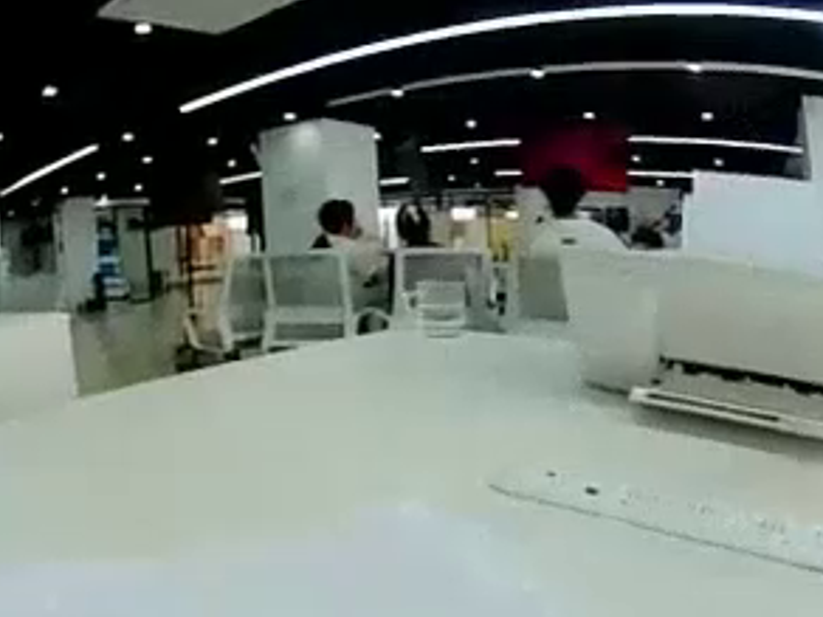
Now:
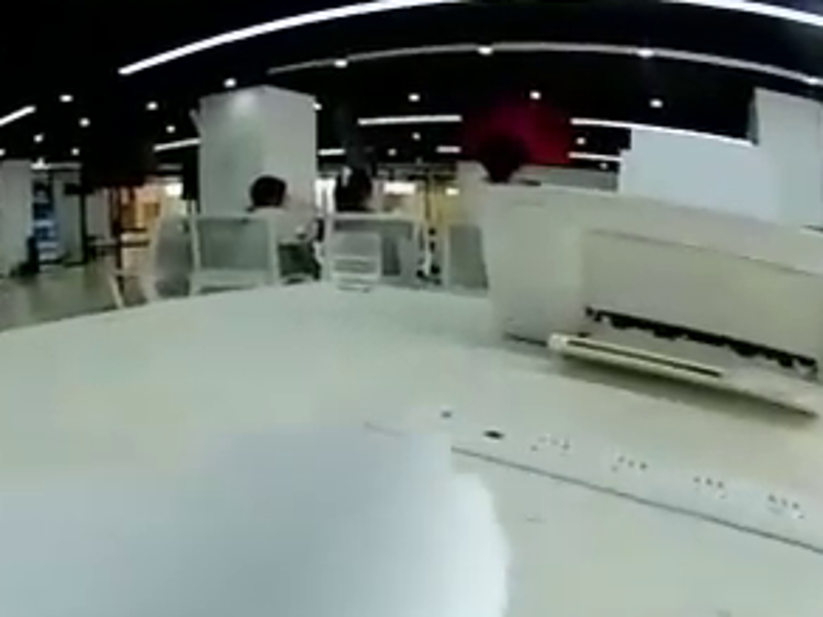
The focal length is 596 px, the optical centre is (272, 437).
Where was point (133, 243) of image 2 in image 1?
[204, 280]
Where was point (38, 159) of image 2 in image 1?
[101, 196]
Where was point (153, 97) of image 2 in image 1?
[213, 132]
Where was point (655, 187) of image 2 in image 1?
[715, 236]
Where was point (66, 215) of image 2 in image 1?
[131, 251]
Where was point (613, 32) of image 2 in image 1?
[659, 48]
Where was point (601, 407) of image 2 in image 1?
[676, 457]
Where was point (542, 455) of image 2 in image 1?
[631, 507]
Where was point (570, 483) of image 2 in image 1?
[655, 532]
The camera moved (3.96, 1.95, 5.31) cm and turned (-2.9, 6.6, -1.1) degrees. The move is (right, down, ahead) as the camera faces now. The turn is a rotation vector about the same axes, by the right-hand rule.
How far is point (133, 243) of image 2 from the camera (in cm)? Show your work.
Match in image 1: (204, 280)
Lens distortion: too large to triangulate
Depth by eye ≈ 450.8 cm
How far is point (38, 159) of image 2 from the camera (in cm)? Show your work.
Match in image 1: (101, 196)
Lens distortion: too large to triangulate
Depth by eye ≈ 447.0 cm
